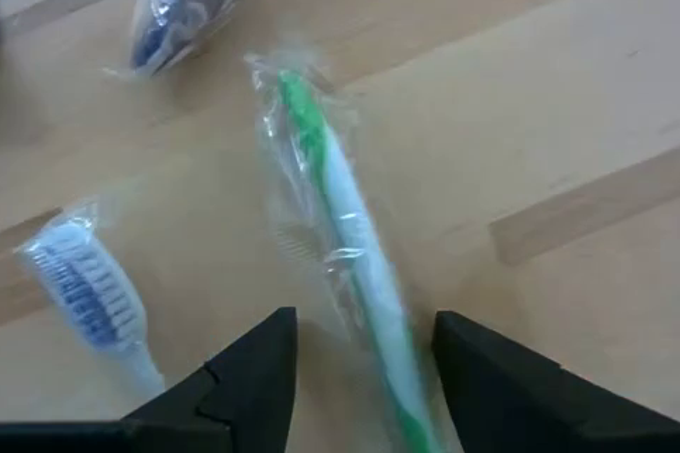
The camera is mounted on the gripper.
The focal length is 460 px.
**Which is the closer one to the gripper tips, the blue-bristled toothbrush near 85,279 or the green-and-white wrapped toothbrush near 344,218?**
It's the green-and-white wrapped toothbrush.

